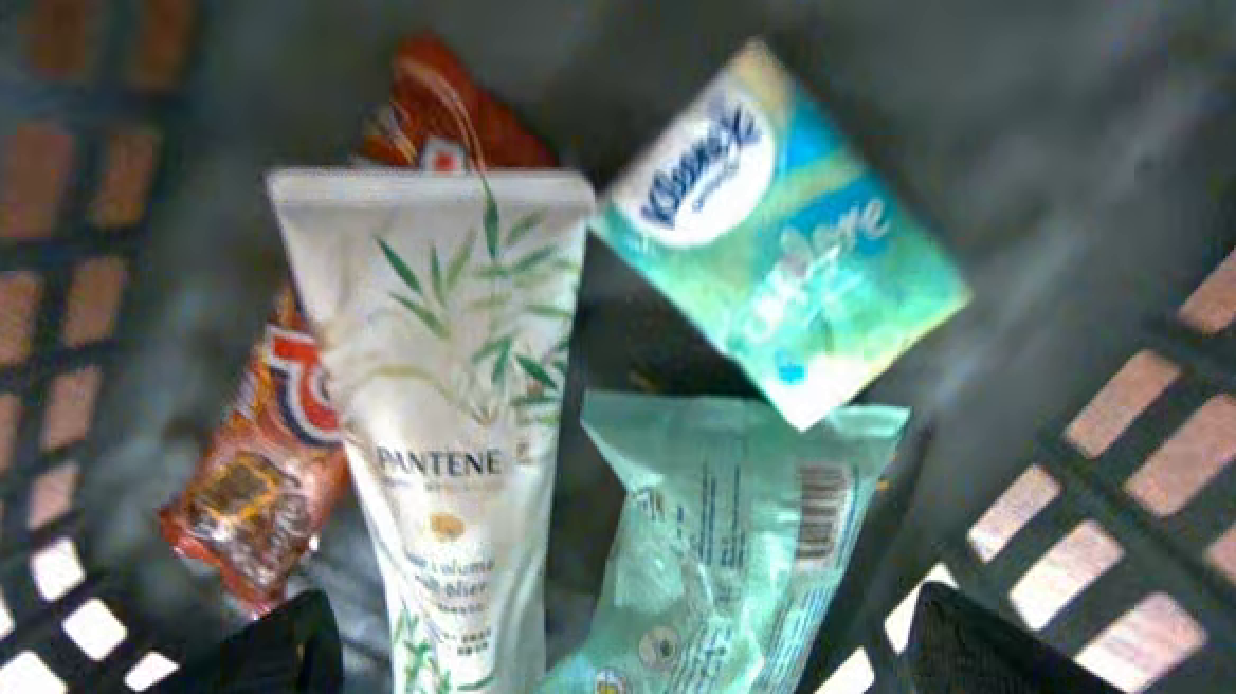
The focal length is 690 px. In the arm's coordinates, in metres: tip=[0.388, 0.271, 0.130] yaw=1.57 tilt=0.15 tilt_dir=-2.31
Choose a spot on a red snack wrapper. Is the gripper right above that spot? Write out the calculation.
Red snack wrapper: pixel (242, 519)
Spot straight below the gripper: (666, 381)
Error right in the picture ≈ -0.121 m
Error up in the picture ≈ -0.042 m
Picture right, in the arm's axes = (cos(yaw), sin(yaw)) = (cos(1.57), sin(1.57)) = (0.001, 1.000)
Picture up, in the arm's axes = (-sin(yaw), cos(yaw)) = (-1.000, 0.001)
Move = error right * picture right + error up * picture up = -0.121 * (0.001, 1.000) + (-0.042) * (-1.000, 0.001) = (0.042, -0.121) m
Target = tip + move = (0.388, 0.271) + (0.042, -0.121) = (0.430, 0.150) m
Length of the move = sqrt(0.042^2 + (-0.121)^2) = 0.128 m
Lined up (within 0.02 m)? 0.128 >= 0.02, so no
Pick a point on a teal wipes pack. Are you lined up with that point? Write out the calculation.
Teal wipes pack: pixel (750, 494)
Spot straight below the gripper: (666, 381)
Error right in the picture ≈ 0.022 m
Error up in the picture ≈ -0.016 m
Picture right, in the arm's axes = (cos(yaw), sin(yaw)) = (cos(1.57), sin(1.57)) = (0.001, 1.000)
Picture up, in the arm's axes = (-sin(yaw), cos(yaw)) = (-1.000, 0.001)
Move = error right * picture right + error up * picture up = 0.022 * (0.001, 1.000) + (-0.016) * (-1.000, 0.001) = (0.016, 0.022) m
Target = tip + move = (0.388, 0.271) + (0.016, 0.022) = (0.404, 0.293) m
Length of the move = sqrt(0.016^2 + 0.022^2) = 0.027 m
Lined up (within 0.02 m)? 0.027 >= 0.02, so no
